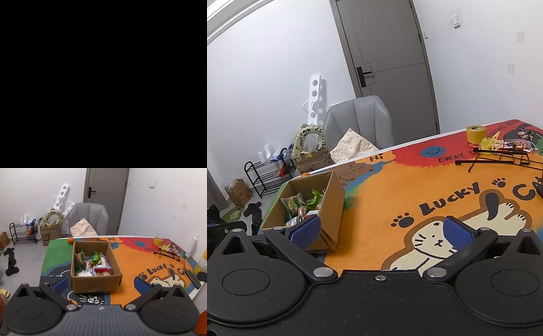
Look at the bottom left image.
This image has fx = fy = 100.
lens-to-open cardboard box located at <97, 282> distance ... 0.30m
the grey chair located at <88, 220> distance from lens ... 1.21m
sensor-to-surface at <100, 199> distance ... 1.89m
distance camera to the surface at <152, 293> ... 0.07m
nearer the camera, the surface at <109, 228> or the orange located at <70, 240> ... the orange located at <70, 240>
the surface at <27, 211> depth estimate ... 1.51m
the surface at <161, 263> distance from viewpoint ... 0.56m
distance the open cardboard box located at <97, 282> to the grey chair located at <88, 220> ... 1.05m
